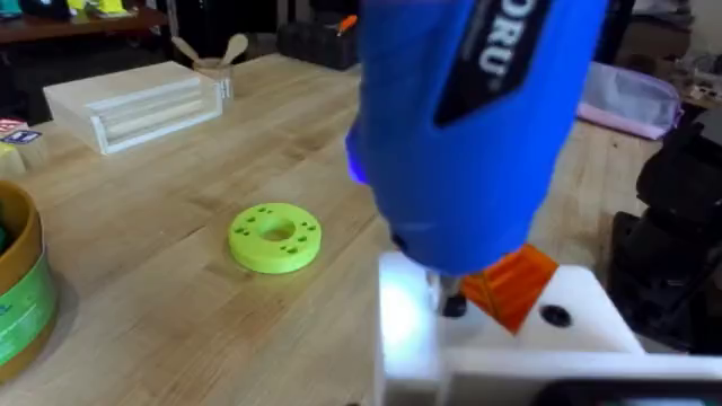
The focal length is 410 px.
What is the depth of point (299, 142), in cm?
60.2
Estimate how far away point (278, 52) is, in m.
0.960
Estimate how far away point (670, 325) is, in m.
0.370
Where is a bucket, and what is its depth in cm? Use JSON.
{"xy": [23, 287], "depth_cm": 26.6}
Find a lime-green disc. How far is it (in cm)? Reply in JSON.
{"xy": [274, 236], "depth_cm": 41.9}
